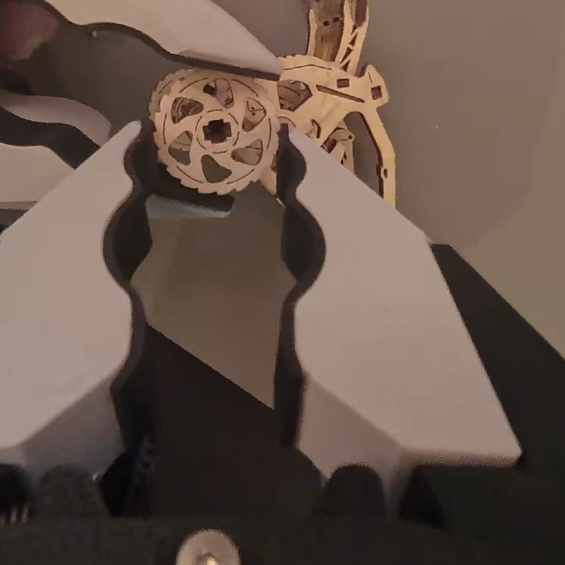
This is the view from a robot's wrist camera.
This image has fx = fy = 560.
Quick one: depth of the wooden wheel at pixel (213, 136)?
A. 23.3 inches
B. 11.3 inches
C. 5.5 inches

C

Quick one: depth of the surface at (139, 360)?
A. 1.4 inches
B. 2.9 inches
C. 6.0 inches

B

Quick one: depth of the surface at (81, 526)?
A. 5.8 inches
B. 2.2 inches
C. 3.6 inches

B

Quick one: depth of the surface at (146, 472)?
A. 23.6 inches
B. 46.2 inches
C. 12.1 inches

C

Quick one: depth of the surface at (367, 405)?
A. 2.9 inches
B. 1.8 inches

A

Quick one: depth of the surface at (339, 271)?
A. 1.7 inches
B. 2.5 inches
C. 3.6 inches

C

